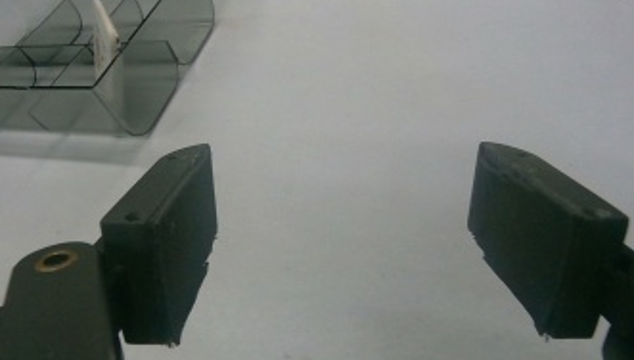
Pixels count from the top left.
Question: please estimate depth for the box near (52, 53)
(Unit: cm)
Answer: approximately 27.3 centimetres

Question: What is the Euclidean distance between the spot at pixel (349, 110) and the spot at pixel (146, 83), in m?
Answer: approximately 0.113 metres

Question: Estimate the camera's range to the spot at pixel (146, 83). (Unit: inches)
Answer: approximately 9.0 inches

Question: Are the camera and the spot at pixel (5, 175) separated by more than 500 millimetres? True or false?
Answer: false

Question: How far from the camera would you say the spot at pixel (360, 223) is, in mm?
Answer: approximately 176 millimetres

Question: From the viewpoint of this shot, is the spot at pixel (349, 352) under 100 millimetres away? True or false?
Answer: false

